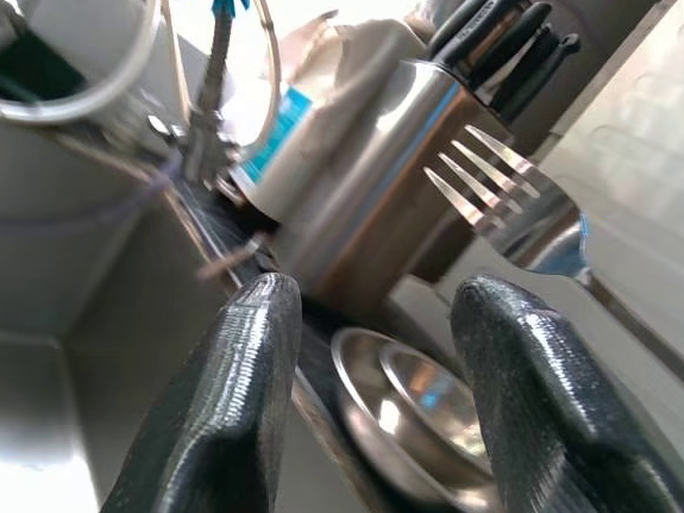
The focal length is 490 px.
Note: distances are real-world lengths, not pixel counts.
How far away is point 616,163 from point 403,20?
0.36 meters

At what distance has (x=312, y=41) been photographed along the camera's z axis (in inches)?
18.64

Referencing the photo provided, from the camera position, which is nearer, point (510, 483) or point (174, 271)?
point (510, 483)

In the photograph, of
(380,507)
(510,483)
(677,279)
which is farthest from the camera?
(677,279)

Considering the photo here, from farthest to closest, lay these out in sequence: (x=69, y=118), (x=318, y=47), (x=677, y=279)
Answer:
(x=677, y=279) → (x=318, y=47) → (x=69, y=118)

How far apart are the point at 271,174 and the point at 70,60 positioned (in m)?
0.20

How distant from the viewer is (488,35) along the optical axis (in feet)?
1.35

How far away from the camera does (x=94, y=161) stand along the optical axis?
0.44 meters

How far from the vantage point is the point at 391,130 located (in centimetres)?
41.2

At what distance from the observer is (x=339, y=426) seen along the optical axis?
0.956 ft

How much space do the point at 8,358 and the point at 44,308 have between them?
5.7 cm

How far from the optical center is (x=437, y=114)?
0.41 meters

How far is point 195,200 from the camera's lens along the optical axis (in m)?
0.48

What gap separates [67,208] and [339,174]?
0.26 m

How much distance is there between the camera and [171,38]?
16.23 inches

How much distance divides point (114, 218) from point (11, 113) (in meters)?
0.14

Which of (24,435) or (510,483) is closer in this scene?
(510,483)

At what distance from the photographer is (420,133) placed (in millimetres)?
408

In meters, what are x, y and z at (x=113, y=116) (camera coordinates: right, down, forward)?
(-0.212, -0.130, 0.442)

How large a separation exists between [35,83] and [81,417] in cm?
30.8

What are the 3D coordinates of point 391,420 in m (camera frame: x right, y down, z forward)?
(0.031, 0.101, 0.296)

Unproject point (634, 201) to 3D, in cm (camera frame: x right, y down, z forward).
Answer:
(37.5, -7.0, 60.8)

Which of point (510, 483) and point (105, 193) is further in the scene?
point (105, 193)
